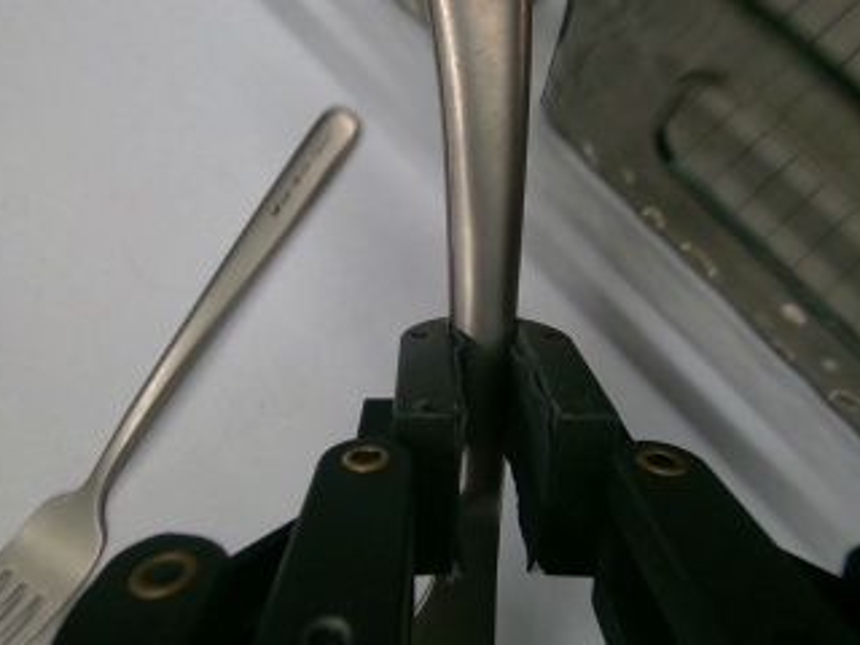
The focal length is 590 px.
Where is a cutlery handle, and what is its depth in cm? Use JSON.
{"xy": [329, 141], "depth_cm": 16.8}
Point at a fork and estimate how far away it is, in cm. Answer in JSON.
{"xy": [4, 608], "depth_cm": 15.5}
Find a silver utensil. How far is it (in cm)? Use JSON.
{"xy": [482, 38], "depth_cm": 7.8}
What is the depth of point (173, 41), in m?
0.18
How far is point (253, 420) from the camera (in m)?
0.16
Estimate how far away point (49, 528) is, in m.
0.16
